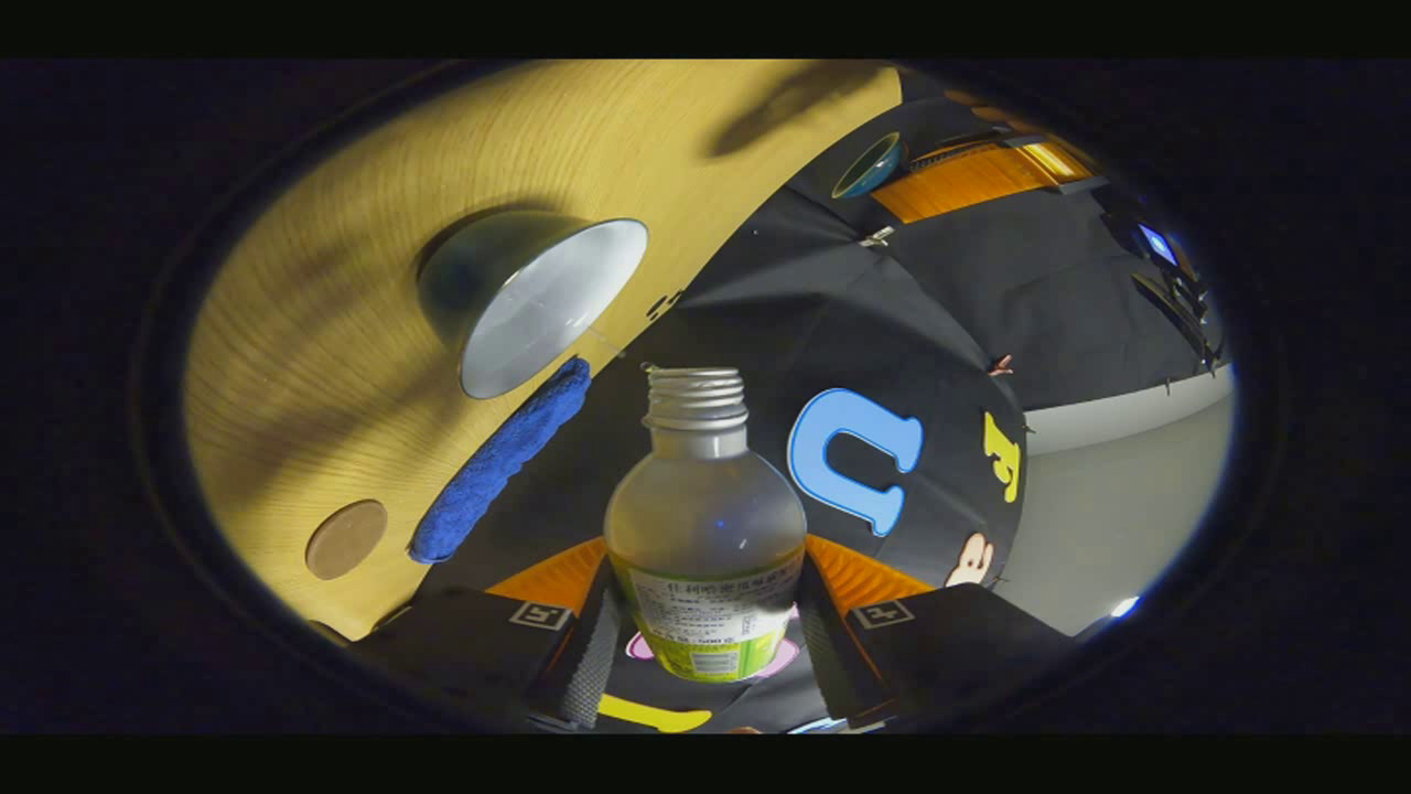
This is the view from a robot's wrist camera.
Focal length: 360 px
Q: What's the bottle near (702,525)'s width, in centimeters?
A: Close to 6.1 centimeters.
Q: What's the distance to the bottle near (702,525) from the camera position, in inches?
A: It's about 3.7 inches away.
